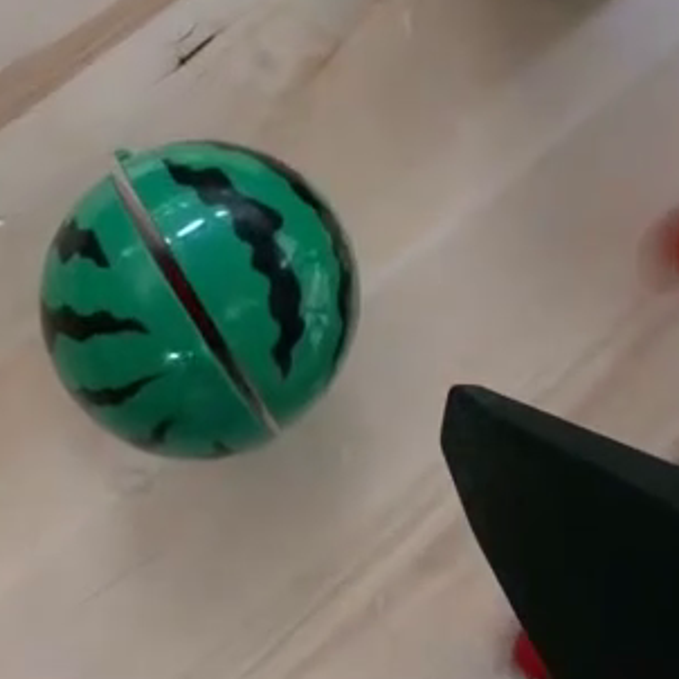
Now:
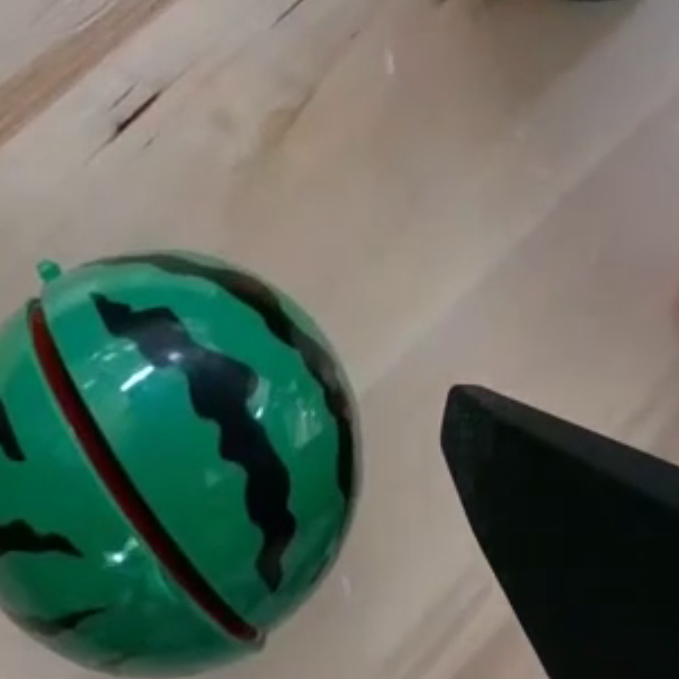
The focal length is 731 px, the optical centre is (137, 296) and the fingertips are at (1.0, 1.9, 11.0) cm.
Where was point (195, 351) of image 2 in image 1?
[239, 199]
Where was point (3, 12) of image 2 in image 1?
out of view
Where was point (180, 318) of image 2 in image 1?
[228, 176]
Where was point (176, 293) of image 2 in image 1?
[226, 161]
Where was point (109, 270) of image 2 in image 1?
[174, 149]
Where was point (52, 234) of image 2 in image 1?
[122, 140]
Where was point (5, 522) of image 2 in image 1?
[91, 313]
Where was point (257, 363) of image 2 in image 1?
[283, 210]
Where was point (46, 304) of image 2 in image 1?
[125, 171]
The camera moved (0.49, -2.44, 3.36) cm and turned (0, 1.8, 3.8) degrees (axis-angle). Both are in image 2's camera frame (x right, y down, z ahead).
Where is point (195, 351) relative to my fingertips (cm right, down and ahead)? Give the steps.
Same point in image 1: (239, 199)
Lens distortion: small
With the camera's turn undone = (239, 199) rotated by (0, -1.8, -3.8) degrees = (209, 194)
Disparity in y = 194 - 351 = -157 px
Pixels from centre = 194 - 296 = -102 px
Depth = (focal length · move down - pixels from centre · move ahead) / disparity = (731 · (-2.44) - (-102) · 3.36) / (-157) = (-1783.64 - (-342.72)) / (-157) = -1440.92 / (-157) = 9.2 cm
Right of the camera = (x - centre x) · depth / focal length = (195 - 137) · 9.2 / 731 = 0.7 cm
Down from the camera = (y - centre y) · depth / focal length = (351 - 296) · 9.2 / 731 = 0.7 cm
Offset = (right, down, depth) - fingertips = (0.7, 0.7, 9.2) - (1.0, 1.9, 11.0) = (-0.3, -1.2, -1.8) cm
If I closed now, would that point be between the fingertips? maybe
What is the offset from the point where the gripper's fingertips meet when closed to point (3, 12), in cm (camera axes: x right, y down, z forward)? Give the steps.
Same point in image 1: out of view, so can't triangulate
Estimated depth ≈ 13.8 cm
Right of the camera = (x - centre x) · depth / focal length = (3 - 137) · 13.8 / 731 = -2.5 cm
Down from the camera = (y - centre y) · depth / focal length = (12 - 296) · 13.8 / 731 = -5.4 cm
Offset = (right, down, depth) - fingertips = (-2.5, -5.4, 13.8) - (1.0, 1.9, 11.0) = (-3.5, -7.3, 2.8) cm
If I closed now, would that point be between the fingertips? no
